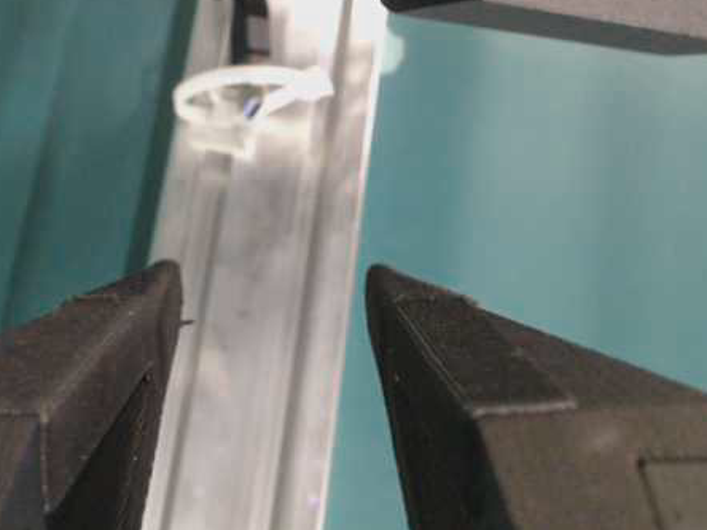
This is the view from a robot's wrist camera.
**what is distance of point 209,470 to the camera
[centimeters] A rough figure will do.**
28 cm

**Estimate the camera's range to point 607,207. [centimeters] A rough figure will do.**
35 cm

**Can you tell me which is farther away, point 631,136 or point 347,317?**
Point 631,136

**What depth does the camera see point 304,492 at, in centimeters? A rough figure will do.**
28 cm

**At what distance from the camera does point 167,148 appear, in centimeters? A rough figure will do.**
32 cm

